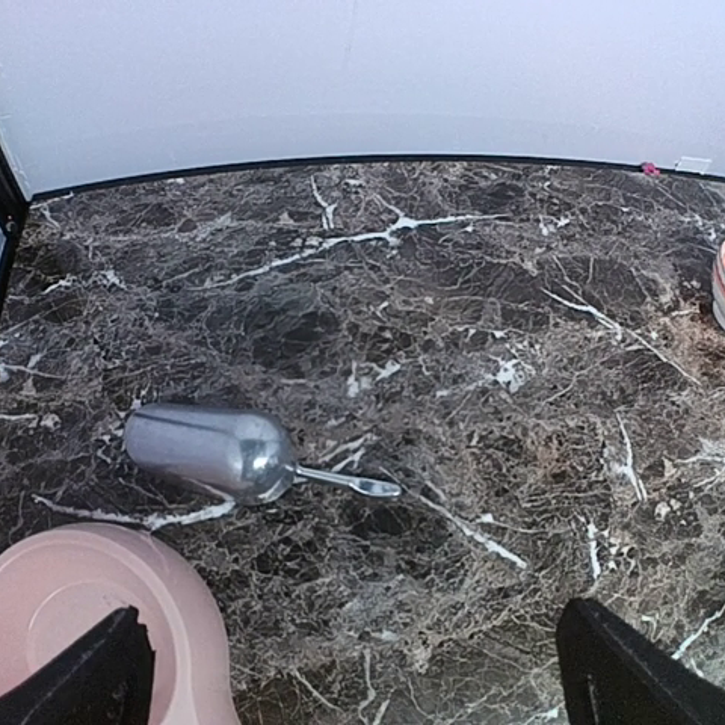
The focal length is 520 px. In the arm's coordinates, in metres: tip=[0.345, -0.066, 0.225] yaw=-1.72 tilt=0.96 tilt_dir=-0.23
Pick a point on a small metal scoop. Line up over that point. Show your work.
Small metal scoop: at (231, 453)
Where the gripper would land: (319, 643)
Gap right in the picture ≈ -0.052 m
Gap up in the picture ≈ 0.106 m
Picture right, in the arm's axes = (cos(yaw), sin(yaw)) = (cos(-1.72), sin(-1.72)) = (-0.149, -0.989)
Picture up, in the arm's axes = (-sin(yaw), cos(yaw)) = (0.989, -0.149)
Move = gap right · picture right + gap up · picture up = -0.052 · (-0.149, -0.989) + 0.106 · (0.989, -0.149) = (0.113, 0.036) m
Goal = tip + move = (0.345, -0.066) + (0.113, 0.036) = (0.458, -0.030) m
Distance to move = √(0.113² + 0.036²) = 0.119 m
Lined up before the move (within 0.02 m)? 0.119 ≥ 0.02, so no
